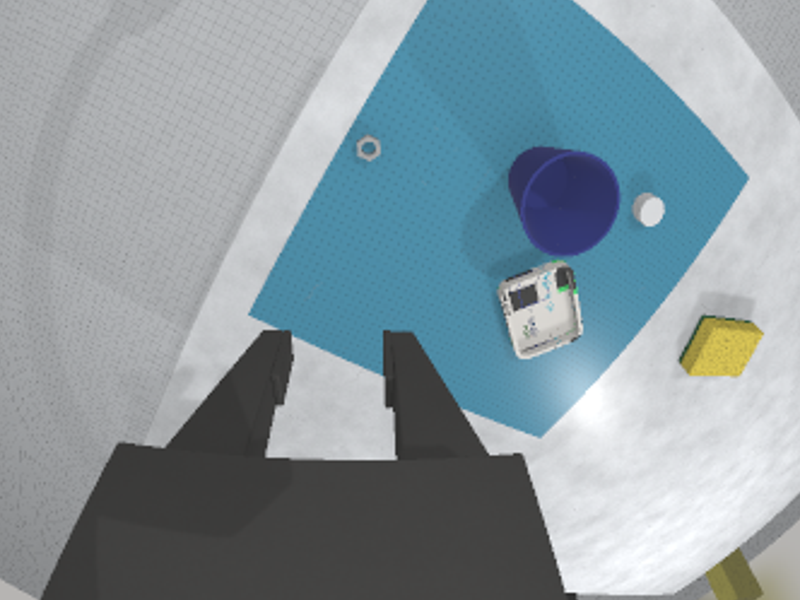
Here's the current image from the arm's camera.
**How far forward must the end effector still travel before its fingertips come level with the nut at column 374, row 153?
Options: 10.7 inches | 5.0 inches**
10.7 inches

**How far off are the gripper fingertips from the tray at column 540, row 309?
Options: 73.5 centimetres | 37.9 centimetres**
37.9 centimetres

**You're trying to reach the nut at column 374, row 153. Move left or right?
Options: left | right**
right

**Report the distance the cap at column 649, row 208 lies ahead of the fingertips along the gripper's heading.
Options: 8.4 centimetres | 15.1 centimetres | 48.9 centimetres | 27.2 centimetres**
27.2 centimetres

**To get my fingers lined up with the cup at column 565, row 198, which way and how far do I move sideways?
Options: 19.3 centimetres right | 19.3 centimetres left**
19.3 centimetres right

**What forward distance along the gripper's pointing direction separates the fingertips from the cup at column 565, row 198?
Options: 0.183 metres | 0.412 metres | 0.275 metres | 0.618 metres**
0.275 metres

